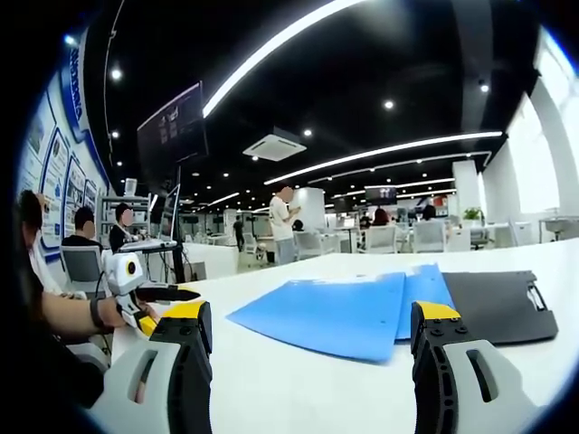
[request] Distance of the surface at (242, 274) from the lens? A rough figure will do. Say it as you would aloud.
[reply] seven hundred five millimetres
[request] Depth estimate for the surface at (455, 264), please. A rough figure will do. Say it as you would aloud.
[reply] five hundred forty-nine millimetres
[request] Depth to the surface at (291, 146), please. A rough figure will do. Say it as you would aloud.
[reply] three thousand five hundred twelve millimetres
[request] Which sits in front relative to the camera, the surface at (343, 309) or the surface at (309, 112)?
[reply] the surface at (343, 309)
